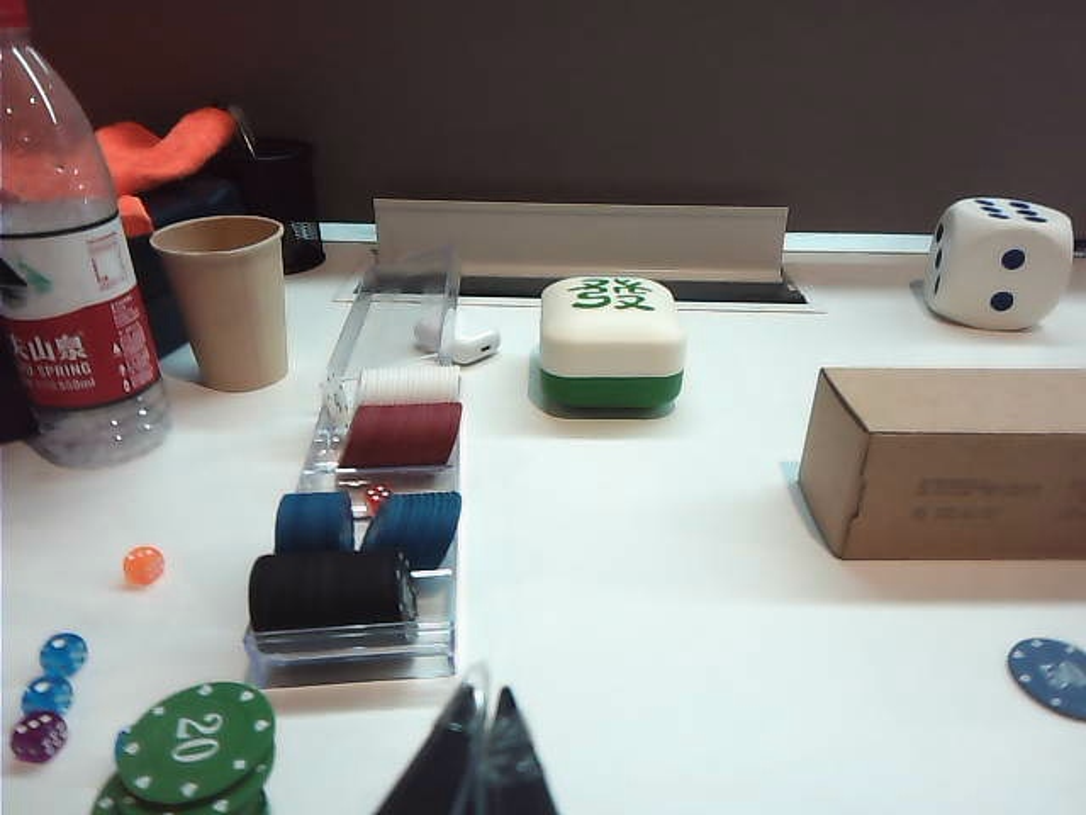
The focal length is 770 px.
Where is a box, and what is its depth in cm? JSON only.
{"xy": [942, 462], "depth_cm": 32.9}
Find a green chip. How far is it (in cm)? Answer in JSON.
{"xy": [194, 744], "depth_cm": 20.0}
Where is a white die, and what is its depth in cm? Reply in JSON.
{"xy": [1000, 260], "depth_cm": 55.8}
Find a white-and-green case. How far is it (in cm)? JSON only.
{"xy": [611, 345], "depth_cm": 43.4}
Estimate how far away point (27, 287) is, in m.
0.354
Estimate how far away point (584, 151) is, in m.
0.685
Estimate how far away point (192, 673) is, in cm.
29.2
